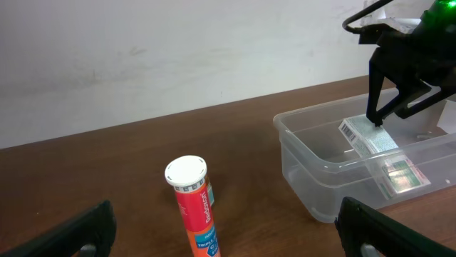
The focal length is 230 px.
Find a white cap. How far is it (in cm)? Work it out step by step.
Pixel: (186, 170)
Opposite edges: (165, 176), (205, 165)
Apparent size = √((205 − 165)² + (176 − 165)²) = 41 px
True size ≈ 3.2 cm
Depth = focal length × true size ÷ apparent size = 230 × 3.2 ÷ 41 = 18.0 cm
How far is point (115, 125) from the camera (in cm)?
60.3
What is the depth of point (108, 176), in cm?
41.7
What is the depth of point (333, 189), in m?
0.248
